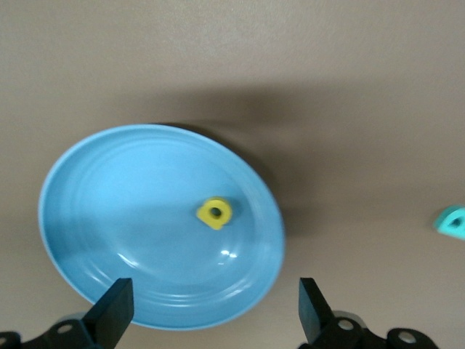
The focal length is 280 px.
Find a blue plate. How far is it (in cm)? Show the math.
Pixel: (123, 194)
Edges: (50, 172), (274, 280)
Span in pixels = sqrt((274 - 50)^2 + (280 - 172)^2) = 249 px
Actual span: about 19.3 cm
Depth = focal length * actual span / span in pixels = 280 * 19.3 / 249 = 21.7 cm
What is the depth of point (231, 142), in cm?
21.9
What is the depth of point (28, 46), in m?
0.197
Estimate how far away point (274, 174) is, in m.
0.228
